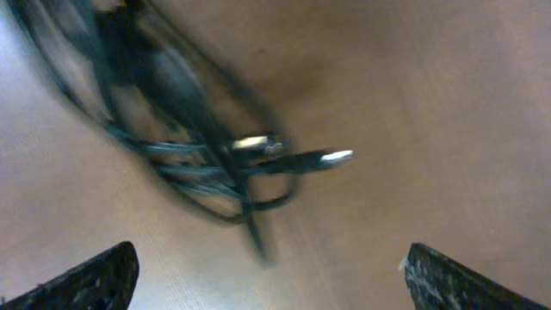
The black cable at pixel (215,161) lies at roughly 8.4 inches from the camera.
